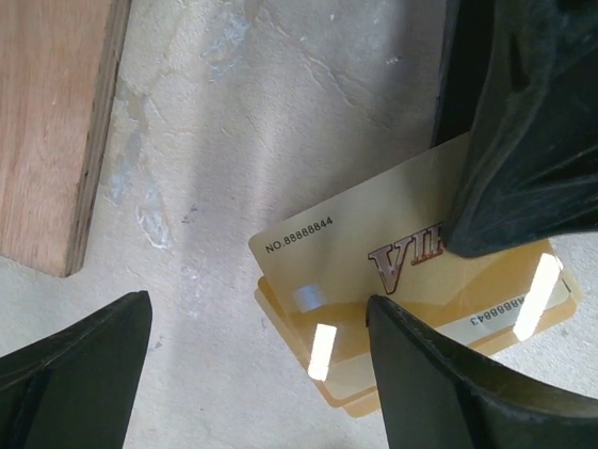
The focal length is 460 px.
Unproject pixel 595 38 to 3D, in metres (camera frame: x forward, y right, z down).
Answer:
(0.070, 0.044, -0.028)

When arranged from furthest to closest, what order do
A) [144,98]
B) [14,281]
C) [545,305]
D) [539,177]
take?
[14,281] > [144,98] > [545,305] > [539,177]

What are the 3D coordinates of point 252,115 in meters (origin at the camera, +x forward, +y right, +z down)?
(0.174, -0.018, -0.041)

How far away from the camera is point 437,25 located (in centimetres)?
15.5

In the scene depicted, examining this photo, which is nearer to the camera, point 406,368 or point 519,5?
point 519,5

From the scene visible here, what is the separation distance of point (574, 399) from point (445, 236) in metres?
0.07

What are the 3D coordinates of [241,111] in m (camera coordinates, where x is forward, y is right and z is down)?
(0.174, -0.022, -0.043)

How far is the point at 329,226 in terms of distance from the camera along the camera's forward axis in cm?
14.8

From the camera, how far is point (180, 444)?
0.726ft

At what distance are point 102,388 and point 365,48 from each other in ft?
0.44

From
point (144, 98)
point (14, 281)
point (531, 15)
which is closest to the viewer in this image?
point (531, 15)

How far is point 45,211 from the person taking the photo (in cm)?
18.6

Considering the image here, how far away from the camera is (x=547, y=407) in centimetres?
6.4

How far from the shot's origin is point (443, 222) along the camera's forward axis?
0.463 ft

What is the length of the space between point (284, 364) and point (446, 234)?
3.93 inches

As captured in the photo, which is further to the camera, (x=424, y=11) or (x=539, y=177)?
(x=424, y=11)

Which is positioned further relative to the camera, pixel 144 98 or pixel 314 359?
pixel 144 98

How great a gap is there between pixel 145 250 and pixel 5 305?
86mm

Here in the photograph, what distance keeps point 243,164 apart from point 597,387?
0.528 ft

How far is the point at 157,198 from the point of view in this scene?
0.19 metres

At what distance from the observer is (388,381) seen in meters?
0.12

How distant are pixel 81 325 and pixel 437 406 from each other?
81 millimetres

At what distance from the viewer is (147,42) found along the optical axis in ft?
0.57
